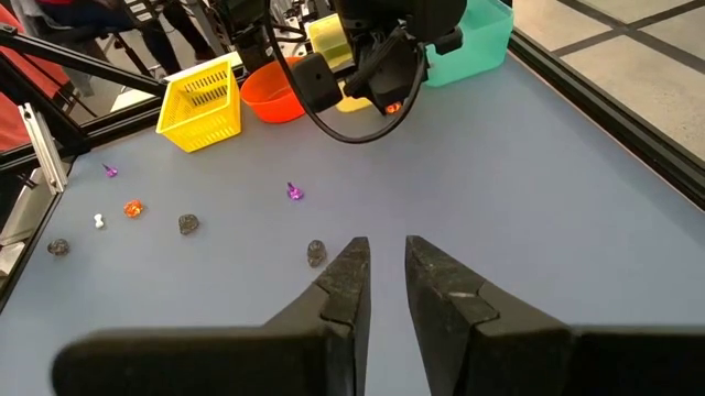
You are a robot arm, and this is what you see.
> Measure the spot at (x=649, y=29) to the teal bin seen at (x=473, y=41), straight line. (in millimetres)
1933 mm
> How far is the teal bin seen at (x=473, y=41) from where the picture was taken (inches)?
17.3 in
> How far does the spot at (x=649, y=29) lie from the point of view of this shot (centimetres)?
172.8 cm
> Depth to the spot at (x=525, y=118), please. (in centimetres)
40.7 cm
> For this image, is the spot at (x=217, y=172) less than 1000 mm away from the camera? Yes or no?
Yes
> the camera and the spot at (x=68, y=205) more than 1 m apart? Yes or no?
No
